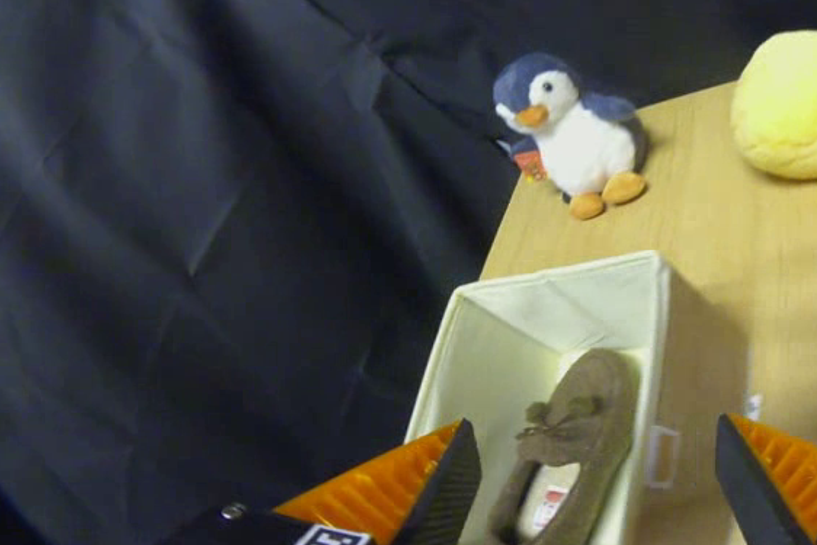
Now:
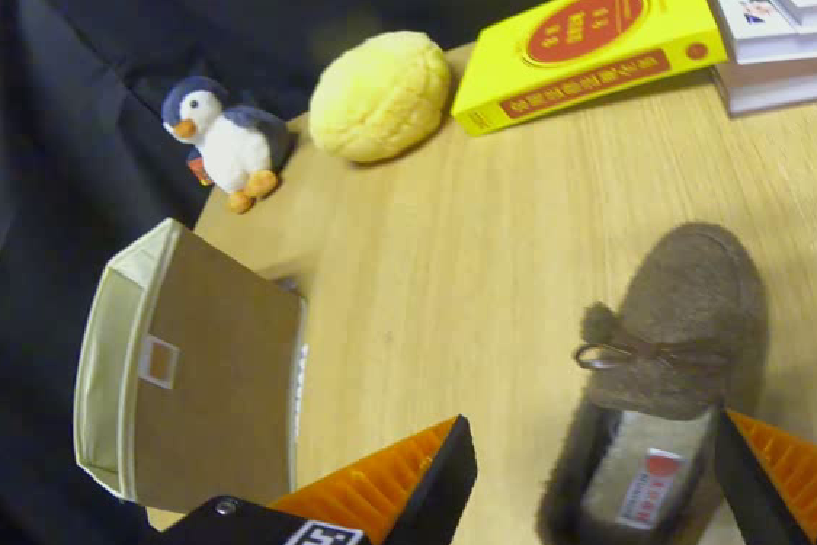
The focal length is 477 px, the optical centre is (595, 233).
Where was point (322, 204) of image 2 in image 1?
[733, 220]
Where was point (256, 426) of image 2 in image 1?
[719, 501]
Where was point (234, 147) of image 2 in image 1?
[596, 143]
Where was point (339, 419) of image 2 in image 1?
hidden
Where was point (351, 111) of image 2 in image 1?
out of view
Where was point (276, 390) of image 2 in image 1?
hidden
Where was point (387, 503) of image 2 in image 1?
on the gripper
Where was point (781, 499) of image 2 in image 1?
on the gripper
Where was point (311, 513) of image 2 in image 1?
on the gripper
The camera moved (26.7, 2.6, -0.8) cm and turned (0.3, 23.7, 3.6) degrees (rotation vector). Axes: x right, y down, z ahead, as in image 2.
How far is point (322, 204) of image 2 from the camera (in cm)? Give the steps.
Match in image 1: (733, 220)
Lens distortion: too large to triangulate
Estimated depth ≈ 49.3 cm
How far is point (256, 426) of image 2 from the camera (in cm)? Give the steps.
Match in image 1: (719, 501)
Lens distortion: too large to triangulate
Estimated depth ≈ 29.5 cm
